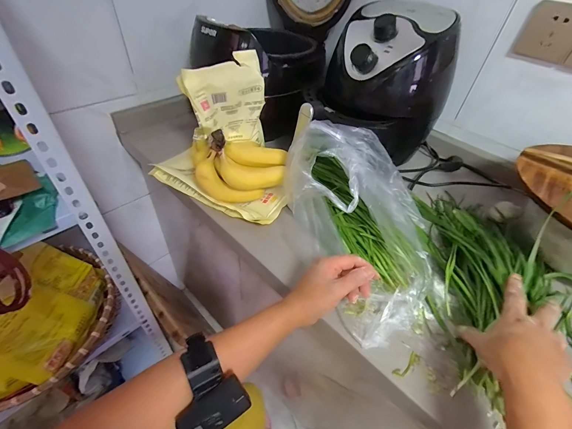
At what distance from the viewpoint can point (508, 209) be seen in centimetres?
56.3

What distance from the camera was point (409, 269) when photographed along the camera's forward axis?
0.427 metres

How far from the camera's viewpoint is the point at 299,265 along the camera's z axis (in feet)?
1.534

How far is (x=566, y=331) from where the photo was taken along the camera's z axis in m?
0.420

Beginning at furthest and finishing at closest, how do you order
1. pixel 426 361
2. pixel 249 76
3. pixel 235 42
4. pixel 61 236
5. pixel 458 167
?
pixel 61 236
pixel 458 167
pixel 235 42
pixel 249 76
pixel 426 361

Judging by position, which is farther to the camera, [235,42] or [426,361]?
[235,42]

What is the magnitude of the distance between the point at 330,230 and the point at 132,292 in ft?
1.534

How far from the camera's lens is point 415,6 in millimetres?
560

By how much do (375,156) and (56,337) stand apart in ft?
2.301

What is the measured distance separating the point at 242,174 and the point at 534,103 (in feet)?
2.097

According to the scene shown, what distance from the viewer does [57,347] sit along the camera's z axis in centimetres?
54.9

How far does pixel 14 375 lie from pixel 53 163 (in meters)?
0.422

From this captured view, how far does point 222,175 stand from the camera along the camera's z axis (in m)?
0.499

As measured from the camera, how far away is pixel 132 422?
0.271 m

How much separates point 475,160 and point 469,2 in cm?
34.2

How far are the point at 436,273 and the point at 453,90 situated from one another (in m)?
0.459

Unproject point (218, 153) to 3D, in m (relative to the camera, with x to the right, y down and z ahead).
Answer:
(-0.114, -0.102, 0.477)

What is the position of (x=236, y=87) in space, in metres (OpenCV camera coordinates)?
(-0.093, -0.240, 0.536)

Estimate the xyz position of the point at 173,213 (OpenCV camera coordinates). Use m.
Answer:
(-0.384, -0.004, 0.973)

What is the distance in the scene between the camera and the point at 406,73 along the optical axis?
0.545 m

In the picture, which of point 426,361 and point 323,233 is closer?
point 426,361

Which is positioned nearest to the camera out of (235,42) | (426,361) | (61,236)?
(426,361)

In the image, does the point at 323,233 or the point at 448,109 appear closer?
the point at 323,233
